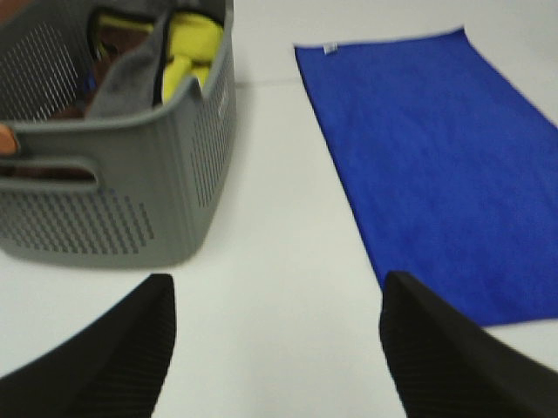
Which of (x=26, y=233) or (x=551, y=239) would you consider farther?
(x=551, y=239)

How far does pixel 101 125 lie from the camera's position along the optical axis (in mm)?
324

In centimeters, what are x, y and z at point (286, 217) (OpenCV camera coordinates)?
(1.1, 3.3, 51.7)

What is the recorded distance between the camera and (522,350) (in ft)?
1.297

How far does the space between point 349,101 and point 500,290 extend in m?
0.368

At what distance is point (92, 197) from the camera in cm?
38.4

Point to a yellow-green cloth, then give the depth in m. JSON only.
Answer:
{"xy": [192, 43], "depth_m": 0.536}

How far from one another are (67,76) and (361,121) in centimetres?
42.7

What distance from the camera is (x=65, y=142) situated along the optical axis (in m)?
0.338

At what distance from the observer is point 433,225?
1.650ft

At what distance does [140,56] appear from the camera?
52.5 cm

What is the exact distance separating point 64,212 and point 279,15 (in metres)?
0.704

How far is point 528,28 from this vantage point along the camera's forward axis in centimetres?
87.0

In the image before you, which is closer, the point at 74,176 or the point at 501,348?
the point at 501,348

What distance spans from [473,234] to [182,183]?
33.0 cm

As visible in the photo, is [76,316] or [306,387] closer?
[306,387]

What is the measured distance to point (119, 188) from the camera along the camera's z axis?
377 millimetres

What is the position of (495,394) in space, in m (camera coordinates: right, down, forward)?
(0.033, 0.031, 0.065)
